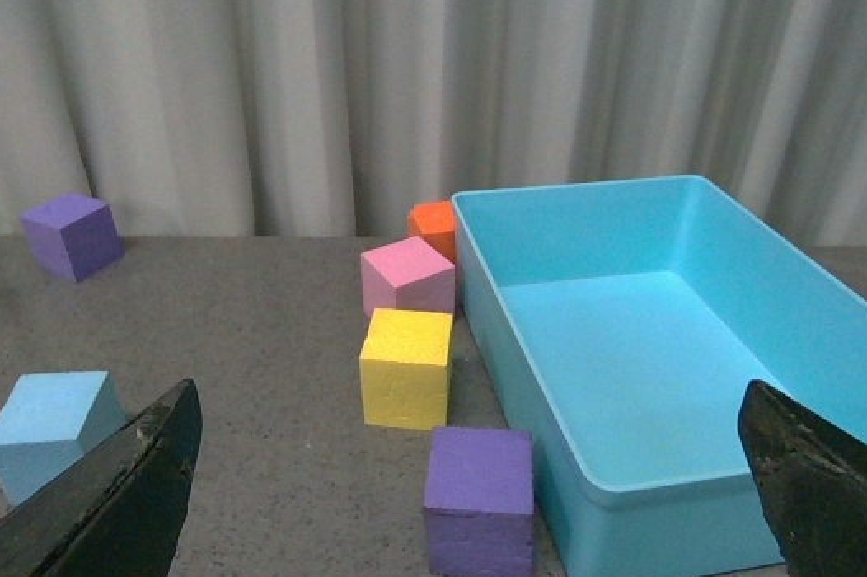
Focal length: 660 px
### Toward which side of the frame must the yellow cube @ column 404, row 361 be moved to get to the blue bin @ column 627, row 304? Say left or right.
right

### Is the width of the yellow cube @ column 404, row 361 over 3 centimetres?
yep

